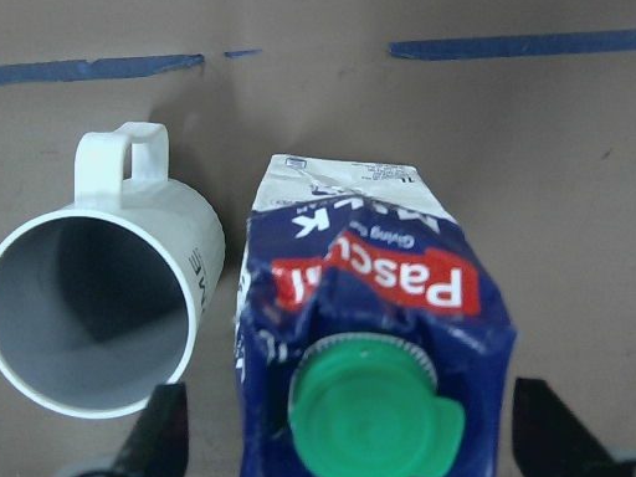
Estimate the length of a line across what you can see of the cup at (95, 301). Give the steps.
True size: about 11.5 cm
Edge pixels: (24, 394), (186, 185)
Apparent size = sqrt((186 - 24)^2 + (394 - 185)^2) = 264 px
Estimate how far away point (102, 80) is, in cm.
28.8
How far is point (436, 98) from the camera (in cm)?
28.9
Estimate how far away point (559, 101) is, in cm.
29.0
